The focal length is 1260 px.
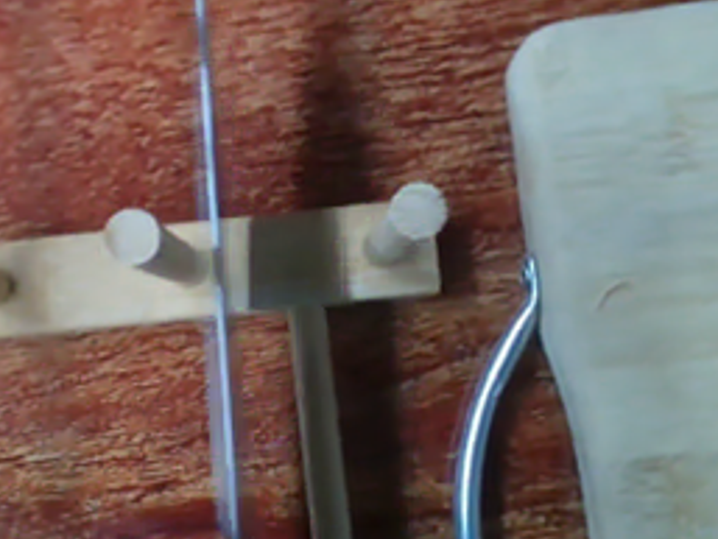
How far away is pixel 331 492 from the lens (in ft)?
0.95

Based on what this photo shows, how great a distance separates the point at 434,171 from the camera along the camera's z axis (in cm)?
30.1

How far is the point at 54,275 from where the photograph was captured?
0.932 feet

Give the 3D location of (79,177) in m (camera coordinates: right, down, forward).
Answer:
(-0.067, -0.022, 0.296)

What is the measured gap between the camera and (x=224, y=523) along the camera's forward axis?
0.955ft

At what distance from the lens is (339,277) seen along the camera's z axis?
0.930ft

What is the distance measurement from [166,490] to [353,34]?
0.12 meters

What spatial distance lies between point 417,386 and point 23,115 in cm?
11.4

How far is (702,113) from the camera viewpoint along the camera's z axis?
0.29 metres

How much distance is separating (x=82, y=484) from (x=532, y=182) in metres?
0.12

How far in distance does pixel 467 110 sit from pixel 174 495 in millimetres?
114

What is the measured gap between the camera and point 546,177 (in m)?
0.28

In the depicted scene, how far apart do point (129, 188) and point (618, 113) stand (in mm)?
114

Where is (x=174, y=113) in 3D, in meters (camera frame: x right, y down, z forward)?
(-0.044, -0.037, 0.299)

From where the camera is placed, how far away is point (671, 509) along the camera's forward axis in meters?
0.28

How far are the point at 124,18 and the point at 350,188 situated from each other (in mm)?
68

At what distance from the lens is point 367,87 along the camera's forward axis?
30.2 cm

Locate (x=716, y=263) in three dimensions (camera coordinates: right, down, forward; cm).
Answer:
(7.8, -0.1, 28.4)
